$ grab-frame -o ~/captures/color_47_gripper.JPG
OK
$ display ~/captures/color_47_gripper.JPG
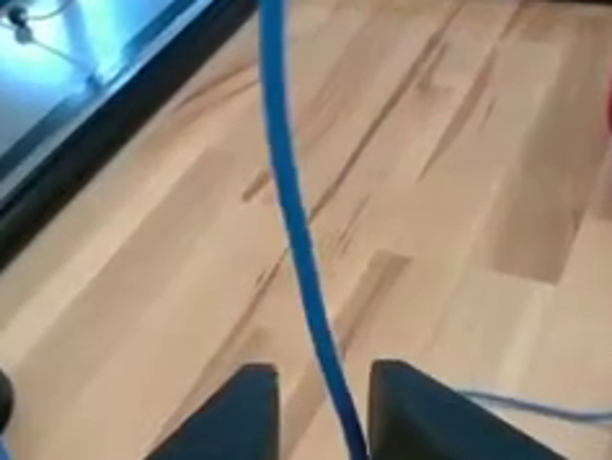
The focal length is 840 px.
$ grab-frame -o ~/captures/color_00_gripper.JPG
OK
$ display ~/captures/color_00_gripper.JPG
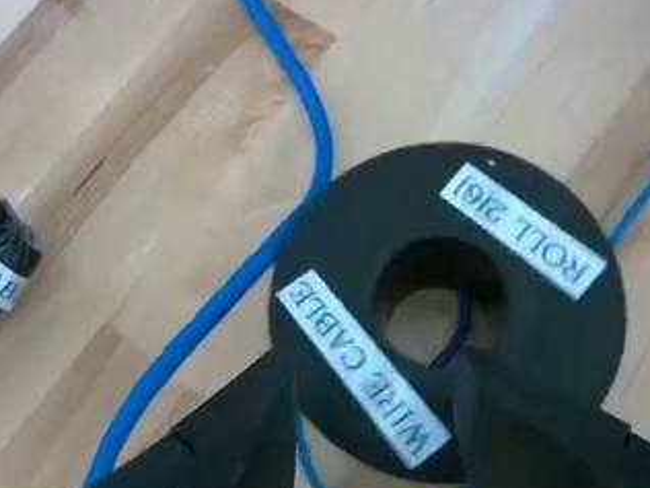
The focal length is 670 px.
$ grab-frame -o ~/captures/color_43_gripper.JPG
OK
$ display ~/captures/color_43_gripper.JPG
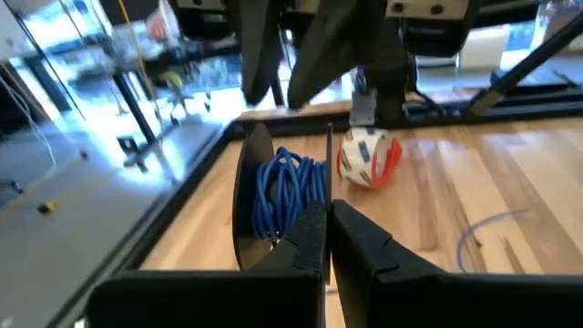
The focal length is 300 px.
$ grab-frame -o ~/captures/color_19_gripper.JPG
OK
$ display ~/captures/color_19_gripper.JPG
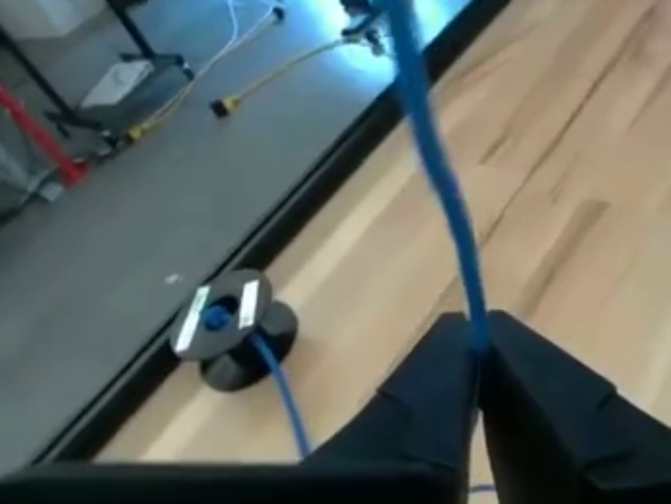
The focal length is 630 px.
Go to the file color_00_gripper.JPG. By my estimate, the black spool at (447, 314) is 159 mm from the camera.
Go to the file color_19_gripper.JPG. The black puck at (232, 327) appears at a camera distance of 368 mm.
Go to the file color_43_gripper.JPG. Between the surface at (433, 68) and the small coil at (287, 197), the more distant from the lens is the surface at (433, 68).
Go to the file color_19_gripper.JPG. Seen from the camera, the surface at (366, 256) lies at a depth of 413 mm.
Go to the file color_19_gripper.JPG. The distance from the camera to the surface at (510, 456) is 77 mm.
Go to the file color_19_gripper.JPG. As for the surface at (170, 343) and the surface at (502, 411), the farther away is the surface at (170, 343).
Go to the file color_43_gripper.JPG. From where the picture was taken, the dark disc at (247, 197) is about 123 mm away.
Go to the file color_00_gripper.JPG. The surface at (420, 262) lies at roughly 141 mm from the camera.
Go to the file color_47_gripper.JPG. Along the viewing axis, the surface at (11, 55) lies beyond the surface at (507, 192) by 2035 mm.
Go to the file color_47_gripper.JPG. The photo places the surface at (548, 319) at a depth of 383 mm.
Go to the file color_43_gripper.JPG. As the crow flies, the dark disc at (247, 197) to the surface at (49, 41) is 4446 mm.
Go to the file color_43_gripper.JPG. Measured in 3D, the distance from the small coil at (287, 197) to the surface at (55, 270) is 2164 mm.
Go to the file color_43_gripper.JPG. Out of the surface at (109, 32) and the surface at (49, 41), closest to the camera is the surface at (109, 32).
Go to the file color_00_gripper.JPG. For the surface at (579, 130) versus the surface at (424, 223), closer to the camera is the surface at (424, 223).
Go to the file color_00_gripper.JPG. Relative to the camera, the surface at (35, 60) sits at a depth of 199 mm.
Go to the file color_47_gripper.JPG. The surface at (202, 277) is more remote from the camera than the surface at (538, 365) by 63 mm.
